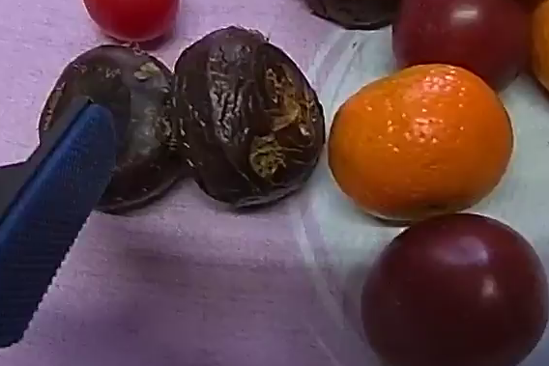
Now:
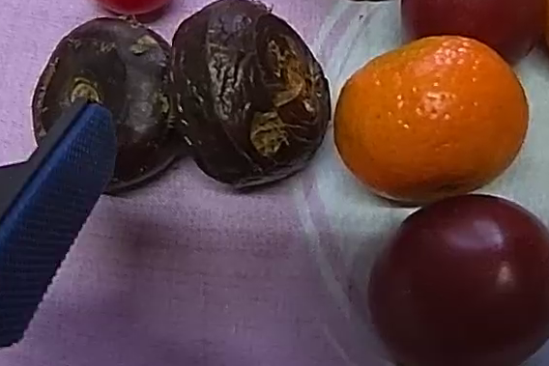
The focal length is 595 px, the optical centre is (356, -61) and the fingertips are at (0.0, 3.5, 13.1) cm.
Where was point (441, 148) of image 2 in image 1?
[429, 169]
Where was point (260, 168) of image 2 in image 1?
[258, 188]
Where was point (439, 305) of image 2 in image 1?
[429, 317]
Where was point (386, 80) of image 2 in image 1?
[377, 106]
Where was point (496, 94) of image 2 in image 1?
[481, 119]
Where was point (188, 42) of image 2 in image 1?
[190, 69]
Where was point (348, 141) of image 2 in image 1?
[342, 163]
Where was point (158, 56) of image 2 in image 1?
[161, 82]
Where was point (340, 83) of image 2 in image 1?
[334, 109]
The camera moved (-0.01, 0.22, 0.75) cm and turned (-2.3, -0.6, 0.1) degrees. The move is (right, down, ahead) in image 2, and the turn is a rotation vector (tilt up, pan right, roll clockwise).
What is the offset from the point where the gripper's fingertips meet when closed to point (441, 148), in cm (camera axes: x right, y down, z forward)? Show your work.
In image 1: (429, 169)
Lens distortion: too large to triangulate
Depth ≈ 11.4 cm
Right of the camera ≈ 1.7 cm
Down from the camera ≈ 4.2 cm
From the fingertips = (right, down, depth) - fingertips = (1.7, 4.2, 11.4) - (0.0, 3.5, 13.1) = (1.7, 0.7, -1.7) cm
If I closed now, would that point be between the fingertips? yes
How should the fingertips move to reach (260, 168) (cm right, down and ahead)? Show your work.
In image 1: (258, 188)
Lens distortion: too large to triangulate
Depth ≈ 11.7 cm
Right of the camera ≈ -2.0 cm
Down from the camera ≈ 4.8 cm
From the fingertips = (right, down, depth) - fingertips = (-2.0, 4.8, 11.7) - (0.0, 3.5, 13.1) = (-2.0, 1.3, -1.4) cm
If I closed now, would that point be between the fingertips? yes
